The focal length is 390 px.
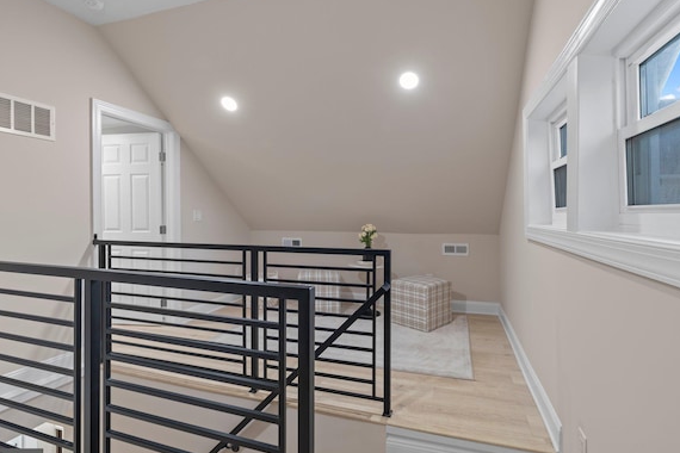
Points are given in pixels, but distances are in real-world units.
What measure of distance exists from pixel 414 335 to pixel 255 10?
305 cm

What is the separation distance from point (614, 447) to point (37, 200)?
3.58m

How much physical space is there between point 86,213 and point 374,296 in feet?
8.33

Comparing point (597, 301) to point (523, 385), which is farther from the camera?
point (523, 385)

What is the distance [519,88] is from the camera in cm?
292

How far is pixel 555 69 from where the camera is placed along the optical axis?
6.07 ft

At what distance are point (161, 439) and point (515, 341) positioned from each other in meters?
2.79

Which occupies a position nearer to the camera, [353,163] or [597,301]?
[597,301]

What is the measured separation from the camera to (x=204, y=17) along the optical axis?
301 centimetres

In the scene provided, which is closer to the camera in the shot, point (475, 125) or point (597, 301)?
point (597, 301)

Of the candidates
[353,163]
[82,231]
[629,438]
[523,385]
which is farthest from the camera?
[353,163]

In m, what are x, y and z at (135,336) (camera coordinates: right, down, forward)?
(-0.74, 0.40, 1.40)

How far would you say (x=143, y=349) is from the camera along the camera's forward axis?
10.8ft

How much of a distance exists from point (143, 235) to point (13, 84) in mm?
1684

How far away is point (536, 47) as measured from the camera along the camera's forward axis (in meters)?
2.39

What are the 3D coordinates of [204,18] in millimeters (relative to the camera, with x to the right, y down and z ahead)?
(-1067, -1644, 3023)

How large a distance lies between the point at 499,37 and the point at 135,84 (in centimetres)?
322

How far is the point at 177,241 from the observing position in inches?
157

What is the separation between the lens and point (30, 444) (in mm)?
3446

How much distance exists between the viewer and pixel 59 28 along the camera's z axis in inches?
117

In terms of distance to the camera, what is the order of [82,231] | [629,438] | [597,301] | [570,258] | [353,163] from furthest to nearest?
[353,163] > [82,231] > [570,258] > [597,301] > [629,438]

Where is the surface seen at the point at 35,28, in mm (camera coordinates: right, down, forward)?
(-2232, -1457, 2816)

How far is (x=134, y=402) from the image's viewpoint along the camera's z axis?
2.88m
